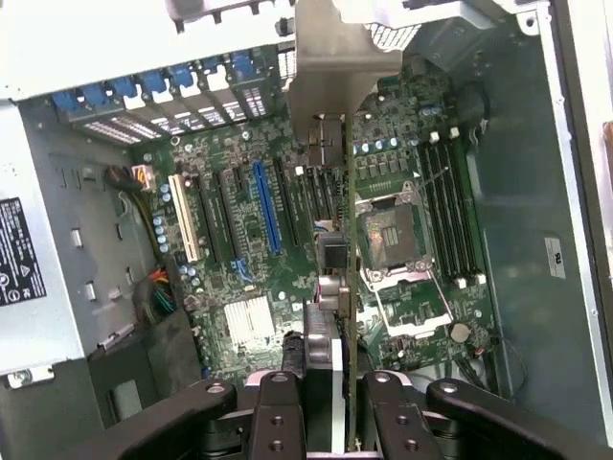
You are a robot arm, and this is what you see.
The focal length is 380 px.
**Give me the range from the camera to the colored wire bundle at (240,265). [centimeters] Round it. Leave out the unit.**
37

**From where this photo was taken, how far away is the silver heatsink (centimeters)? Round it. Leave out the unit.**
38

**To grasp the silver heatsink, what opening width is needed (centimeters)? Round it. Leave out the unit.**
4

